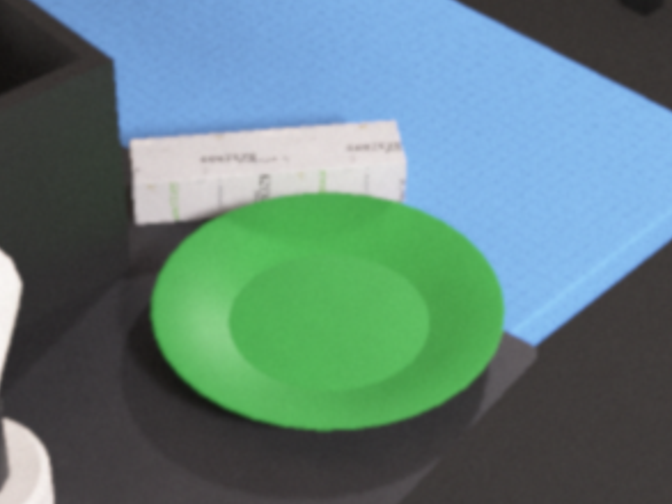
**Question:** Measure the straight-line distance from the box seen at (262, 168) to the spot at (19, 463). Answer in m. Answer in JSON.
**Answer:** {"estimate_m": 0.30}

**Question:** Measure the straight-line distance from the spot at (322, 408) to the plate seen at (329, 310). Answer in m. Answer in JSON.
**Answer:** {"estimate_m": 0.10}

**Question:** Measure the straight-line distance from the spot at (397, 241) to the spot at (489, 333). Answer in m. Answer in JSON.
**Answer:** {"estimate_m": 0.11}

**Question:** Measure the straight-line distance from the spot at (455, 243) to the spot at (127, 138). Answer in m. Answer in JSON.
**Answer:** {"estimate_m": 0.27}

